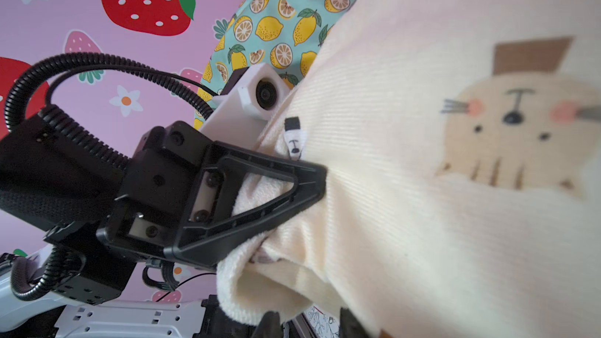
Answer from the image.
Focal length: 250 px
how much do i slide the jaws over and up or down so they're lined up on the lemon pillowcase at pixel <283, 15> 27 millimeters to the left; 121 millimeters up
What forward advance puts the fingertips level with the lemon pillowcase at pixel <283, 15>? Approx. 229 millimeters
